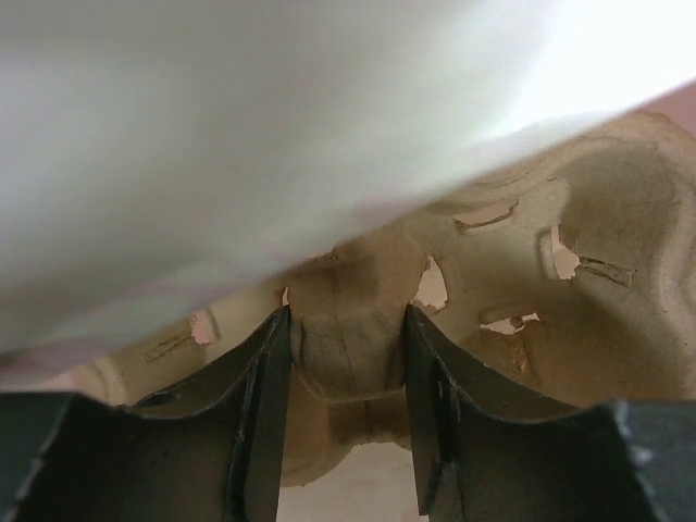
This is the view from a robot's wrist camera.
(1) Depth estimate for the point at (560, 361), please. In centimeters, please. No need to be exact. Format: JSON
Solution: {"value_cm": 15}
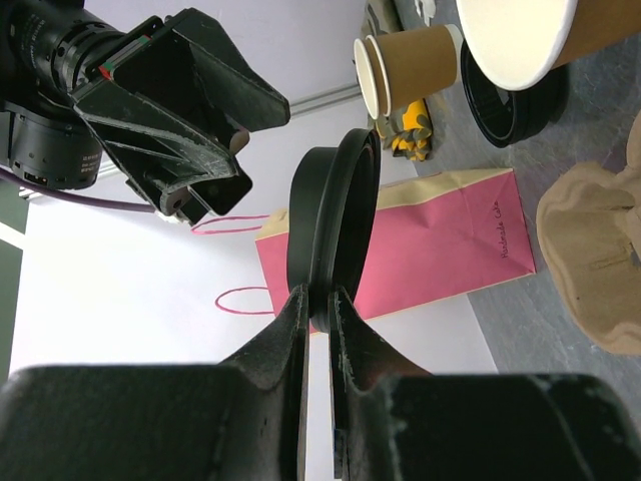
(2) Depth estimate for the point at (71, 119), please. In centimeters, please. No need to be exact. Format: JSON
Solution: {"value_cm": 27}
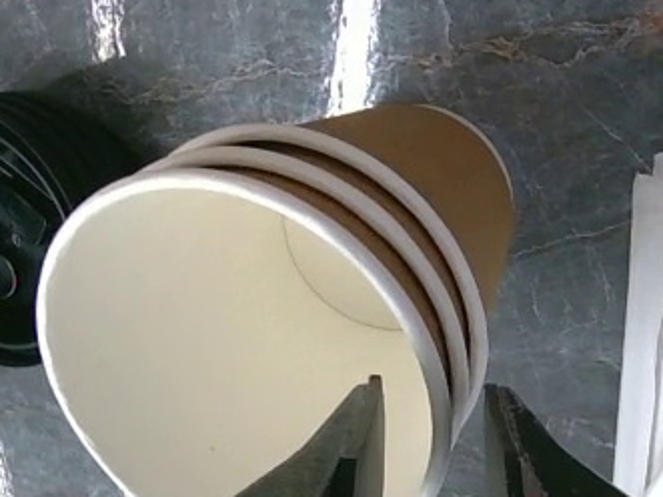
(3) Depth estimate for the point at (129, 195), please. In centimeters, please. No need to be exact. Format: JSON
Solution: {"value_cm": 15}
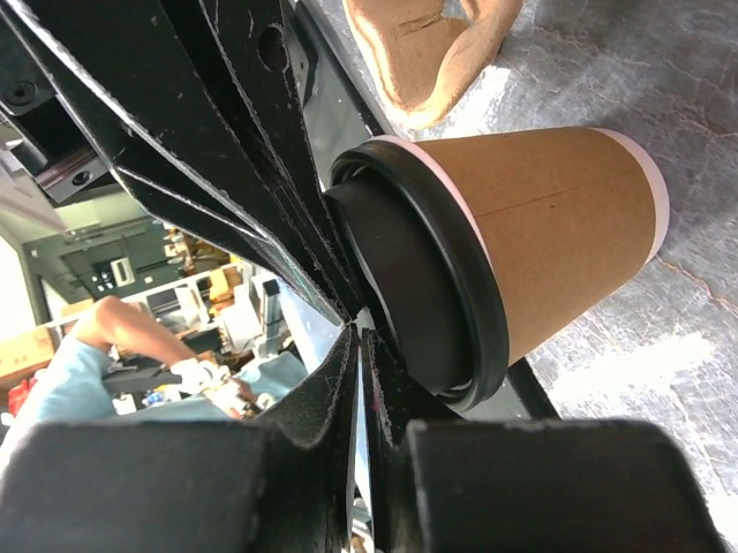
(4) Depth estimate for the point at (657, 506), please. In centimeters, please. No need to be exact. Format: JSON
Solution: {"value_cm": 3}
